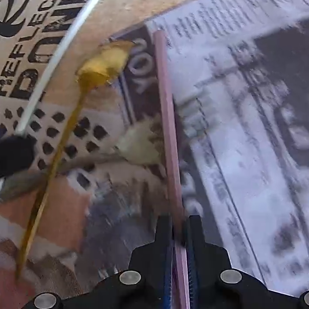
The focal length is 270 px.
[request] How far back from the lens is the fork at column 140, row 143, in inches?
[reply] I'd estimate 5.8 inches.
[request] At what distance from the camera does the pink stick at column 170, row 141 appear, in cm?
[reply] Estimated at 13.6 centimeters.
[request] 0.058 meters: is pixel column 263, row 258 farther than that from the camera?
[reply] Yes.
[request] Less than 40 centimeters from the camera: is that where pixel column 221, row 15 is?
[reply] Yes.
